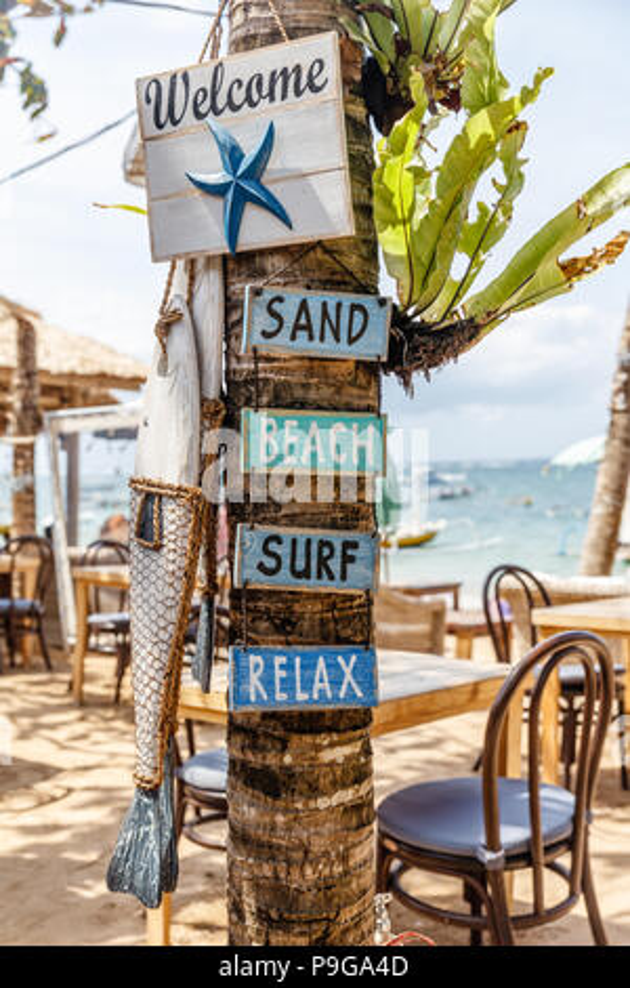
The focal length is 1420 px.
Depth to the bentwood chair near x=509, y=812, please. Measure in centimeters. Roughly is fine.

About 378 cm.

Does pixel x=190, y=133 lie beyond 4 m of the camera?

no

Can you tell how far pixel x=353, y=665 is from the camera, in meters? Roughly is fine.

Depth: 2.68 m.

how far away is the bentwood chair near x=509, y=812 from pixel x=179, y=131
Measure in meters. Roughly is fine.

~2.02 m

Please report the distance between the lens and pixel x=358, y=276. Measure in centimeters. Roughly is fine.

Pixel x=358, y=276 sits about 270 cm away.

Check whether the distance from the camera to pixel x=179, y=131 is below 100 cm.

no

